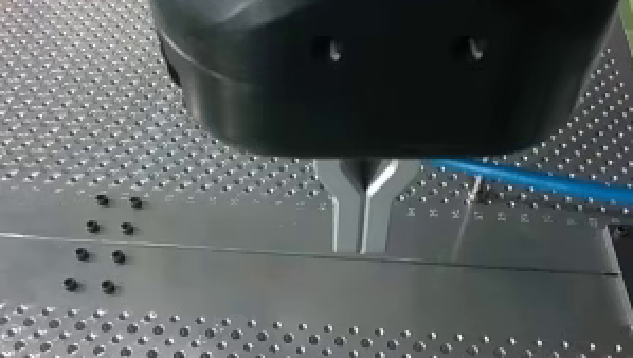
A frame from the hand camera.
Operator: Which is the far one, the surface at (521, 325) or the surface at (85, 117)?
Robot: The surface at (85, 117)
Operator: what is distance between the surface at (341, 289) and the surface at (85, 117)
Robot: Around 0.323m
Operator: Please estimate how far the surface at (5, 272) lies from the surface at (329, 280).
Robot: Around 0.264m
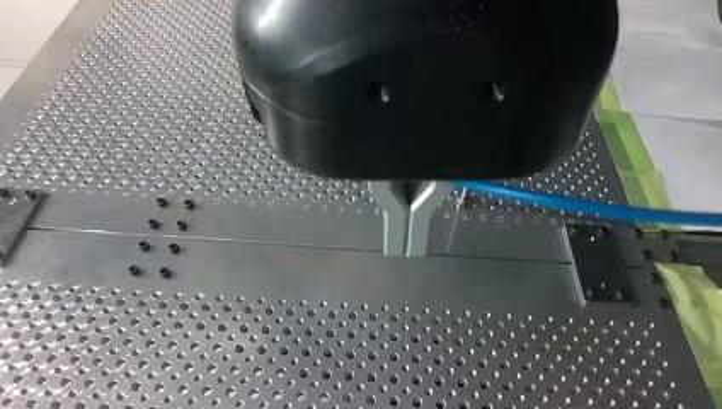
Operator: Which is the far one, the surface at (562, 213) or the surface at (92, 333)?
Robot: The surface at (562, 213)
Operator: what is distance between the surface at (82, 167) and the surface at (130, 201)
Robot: Around 0.084m
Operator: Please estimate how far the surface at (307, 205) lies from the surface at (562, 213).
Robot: Around 0.292m
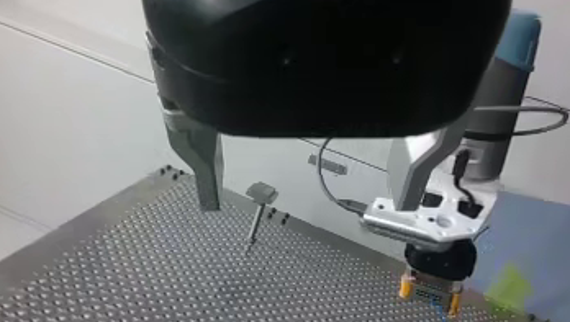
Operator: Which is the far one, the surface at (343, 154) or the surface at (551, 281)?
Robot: The surface at (343, 154)
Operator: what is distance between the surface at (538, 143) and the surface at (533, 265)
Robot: Around 0.358m
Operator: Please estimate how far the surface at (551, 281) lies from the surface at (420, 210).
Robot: Around 0.861m
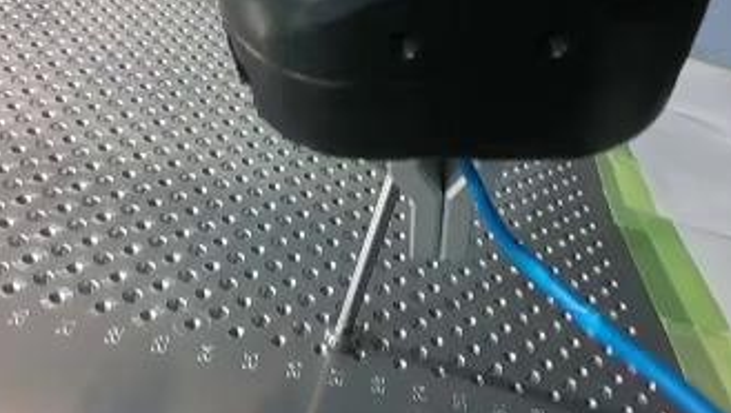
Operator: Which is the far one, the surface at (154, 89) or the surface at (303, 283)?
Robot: The surface at (154, 89)
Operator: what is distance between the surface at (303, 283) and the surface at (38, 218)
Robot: Around 0.136m
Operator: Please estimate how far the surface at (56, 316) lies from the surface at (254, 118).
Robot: Around 0.210m
